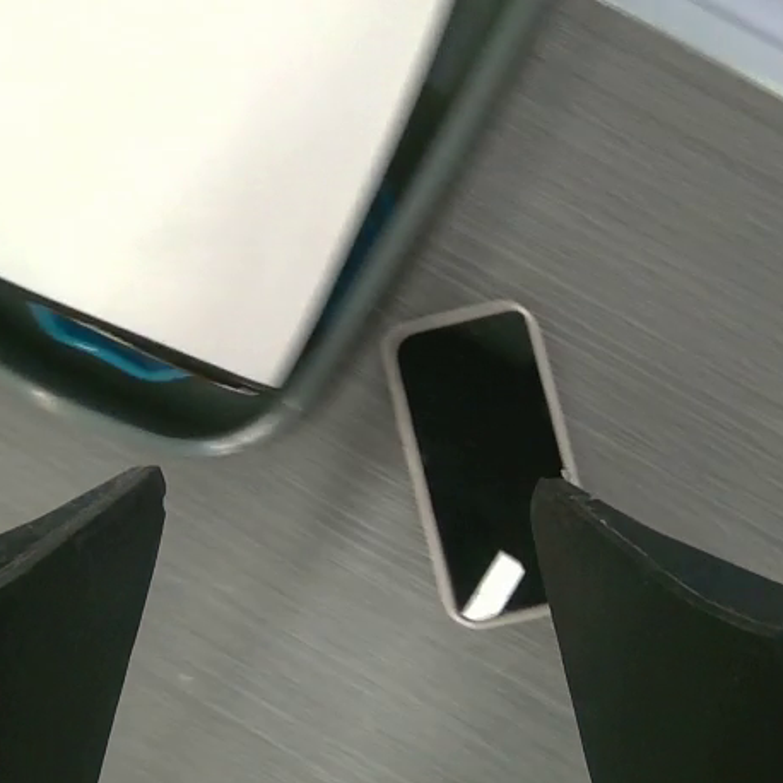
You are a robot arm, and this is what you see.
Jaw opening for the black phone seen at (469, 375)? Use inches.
~3.1 in
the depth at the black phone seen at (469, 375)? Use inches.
~13.2 in
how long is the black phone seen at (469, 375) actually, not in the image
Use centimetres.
~15.7 cm
